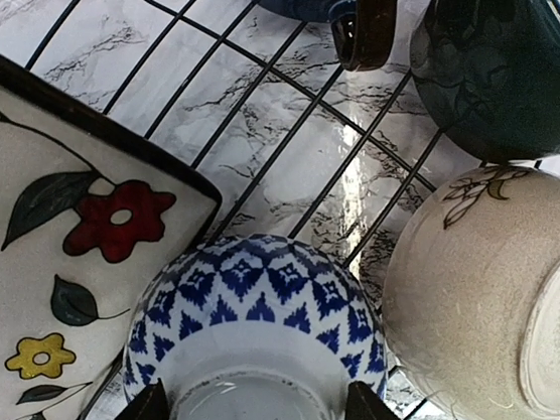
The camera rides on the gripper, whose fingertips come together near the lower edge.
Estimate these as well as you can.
**Question:** Compute the x-y correction (gripper frame, no approach) needed to point the gripper at the beige bowl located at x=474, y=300. Roughly is fine.
**Answer:** right by 65 mm, up by 32 mm

**Question:** Relative to the claw's center line in the wrist camera, how far up or down is the teal mug located at x=491, y=38? Roughly is fine.
**Answer:** up by 106 mm

**Question:** Is the blue mug located at x=359, y=5 inside 300 mm of the manipulator's finger tips? True or false?
**Answer:** true

**Question:** Is the gripper more to the left than the teal mug located at x=491, y=38 is? True or false?
**Answer:** true

